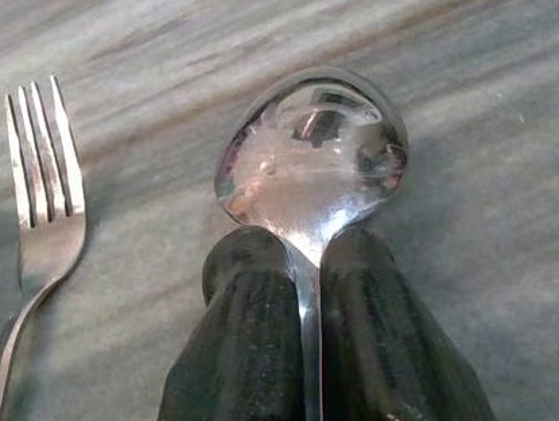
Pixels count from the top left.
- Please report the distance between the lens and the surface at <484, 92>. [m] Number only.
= 0.138
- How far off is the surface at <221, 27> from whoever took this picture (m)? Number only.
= 0.211
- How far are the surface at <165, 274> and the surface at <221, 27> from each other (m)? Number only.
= 0.116
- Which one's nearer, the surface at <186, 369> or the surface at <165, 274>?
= surface at <186, 369>
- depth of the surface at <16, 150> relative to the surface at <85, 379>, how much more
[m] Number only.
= 0.046
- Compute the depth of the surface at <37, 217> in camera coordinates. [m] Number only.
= 0.161
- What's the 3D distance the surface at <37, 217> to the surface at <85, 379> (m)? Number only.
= 0.062
